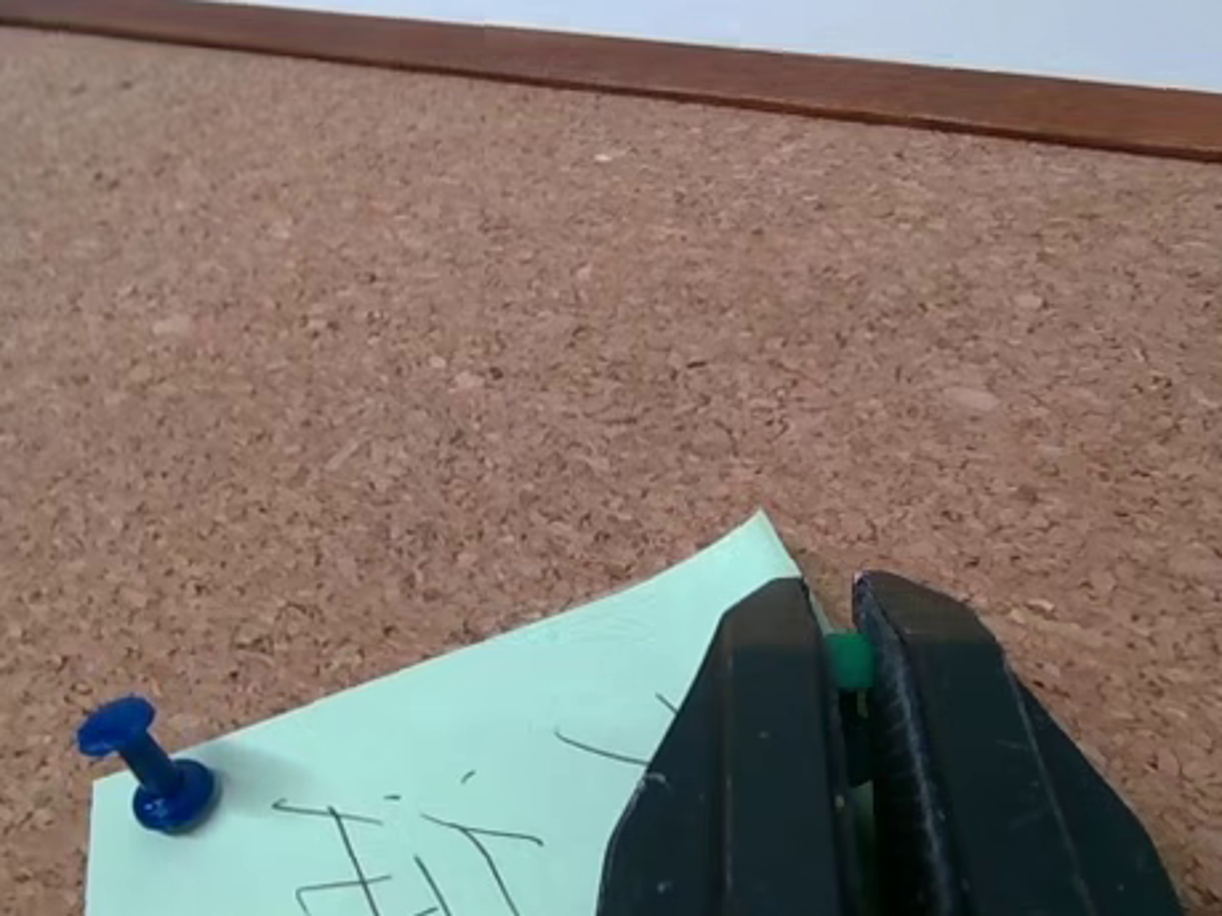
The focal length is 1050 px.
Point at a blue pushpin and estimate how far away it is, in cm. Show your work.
Position in the image: (174, 797)
Edges: (96, 708), (199, 823)
Size in pixels = √((199 - 96)² + (823 - 708)²) = 154 px
Real size ≈ 1.5 cm
Distance = focal length · real size / size in pixels = 1050 · 1.5 / 154 = 10.2 cm
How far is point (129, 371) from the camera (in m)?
0.155
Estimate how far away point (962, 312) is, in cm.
14.5
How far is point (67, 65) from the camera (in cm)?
23.8
